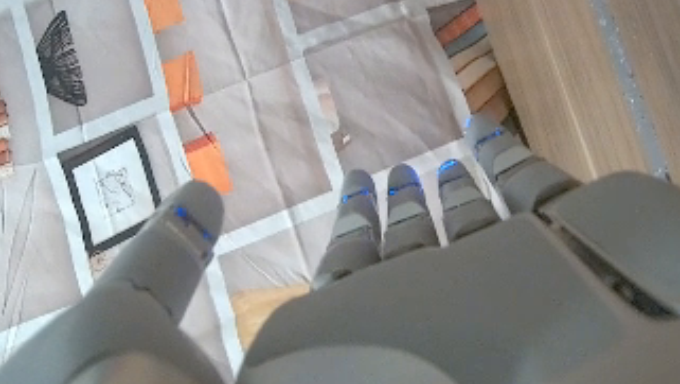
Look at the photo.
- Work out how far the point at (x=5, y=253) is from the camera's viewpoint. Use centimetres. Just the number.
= 56.7
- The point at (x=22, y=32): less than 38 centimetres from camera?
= No
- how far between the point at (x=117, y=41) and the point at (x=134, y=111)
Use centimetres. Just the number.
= 8.1
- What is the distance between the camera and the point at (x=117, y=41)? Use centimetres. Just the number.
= 55.6
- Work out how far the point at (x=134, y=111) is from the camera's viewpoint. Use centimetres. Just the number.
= 54.5
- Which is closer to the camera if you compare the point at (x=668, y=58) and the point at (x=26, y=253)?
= point at (x=668, y=58)
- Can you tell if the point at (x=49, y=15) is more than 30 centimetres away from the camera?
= Yes
